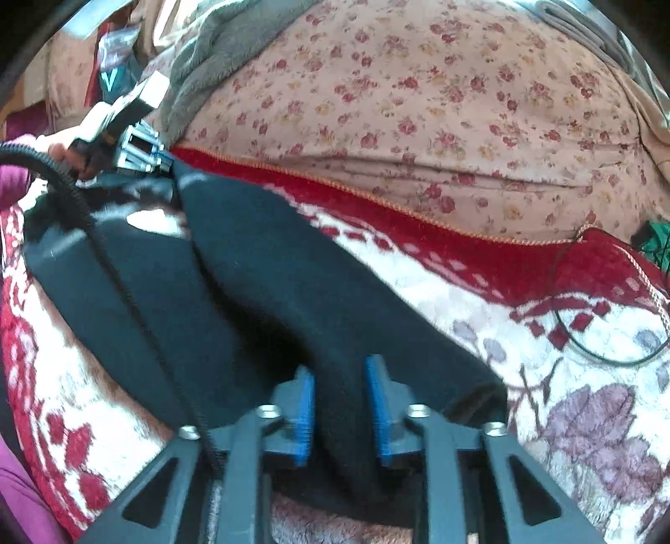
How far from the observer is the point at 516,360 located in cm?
17.9

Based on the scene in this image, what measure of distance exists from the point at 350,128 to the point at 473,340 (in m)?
0.34

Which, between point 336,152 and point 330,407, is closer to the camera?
point 330,407

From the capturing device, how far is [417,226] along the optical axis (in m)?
0.32

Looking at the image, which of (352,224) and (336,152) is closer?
(352,224)

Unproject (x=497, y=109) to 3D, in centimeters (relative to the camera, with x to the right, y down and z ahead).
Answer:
(25.7, -30.2, 27.1)

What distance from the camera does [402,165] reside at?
32.0 cm

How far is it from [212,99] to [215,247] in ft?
1.67

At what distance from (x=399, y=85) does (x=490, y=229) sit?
0.28 m

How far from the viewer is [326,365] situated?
108 millimetres

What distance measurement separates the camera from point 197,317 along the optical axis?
13.3 cm

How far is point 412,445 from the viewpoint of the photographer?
0.216 ft

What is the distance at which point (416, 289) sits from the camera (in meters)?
0.21

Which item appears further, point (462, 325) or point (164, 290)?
point (462, 325)

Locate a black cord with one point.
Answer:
[100, 253]

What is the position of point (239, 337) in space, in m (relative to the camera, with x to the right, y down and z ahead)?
(-0.053, 0.022, 0.131)

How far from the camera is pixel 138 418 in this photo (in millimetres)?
92

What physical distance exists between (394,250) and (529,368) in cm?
17.9
